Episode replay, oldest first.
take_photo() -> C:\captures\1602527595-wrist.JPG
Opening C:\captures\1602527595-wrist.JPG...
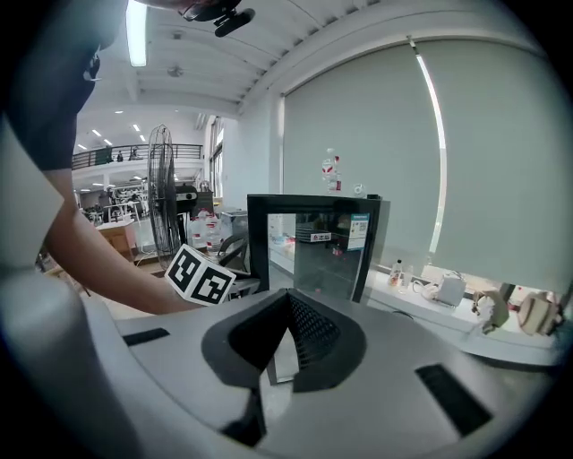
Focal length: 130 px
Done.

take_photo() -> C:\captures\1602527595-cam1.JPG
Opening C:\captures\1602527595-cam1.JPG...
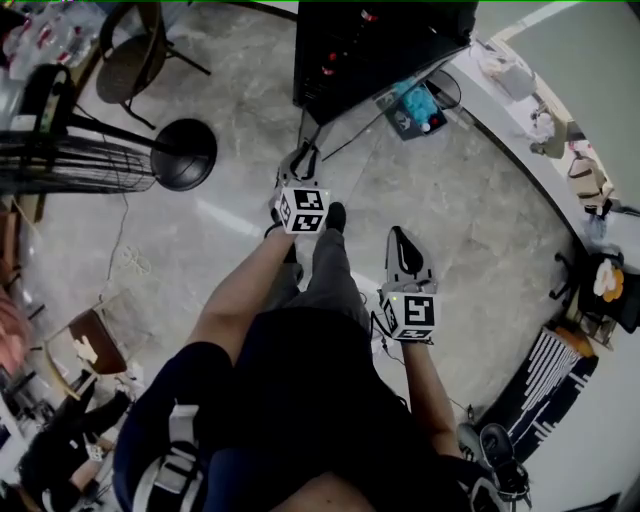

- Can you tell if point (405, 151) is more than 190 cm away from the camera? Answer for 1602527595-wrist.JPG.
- No
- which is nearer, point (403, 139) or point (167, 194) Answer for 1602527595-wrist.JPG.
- Point (167, 194)
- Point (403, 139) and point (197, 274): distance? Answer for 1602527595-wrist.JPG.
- 137.5 cm
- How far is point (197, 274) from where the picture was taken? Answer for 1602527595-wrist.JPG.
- 16.6 cm
